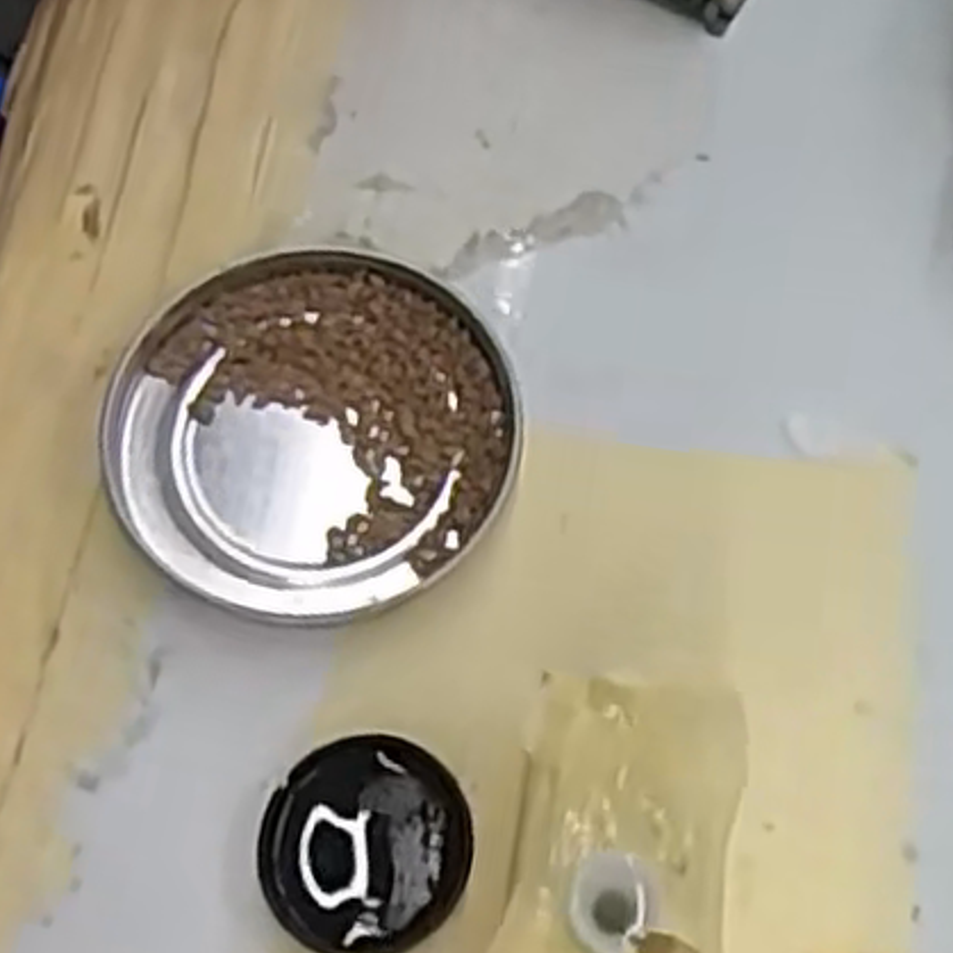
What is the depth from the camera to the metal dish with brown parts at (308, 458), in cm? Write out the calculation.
Edges: (100, 436), (519, 436)
Physical span across the view ≈ 8.4 cm
Span in the image = 519 - 100 = 419 px
Focal length ≈ 1460 px
Distance from the camera = focal length * physical span / span in the image = 1460 * 8.4 / 419 = 29.3 cm
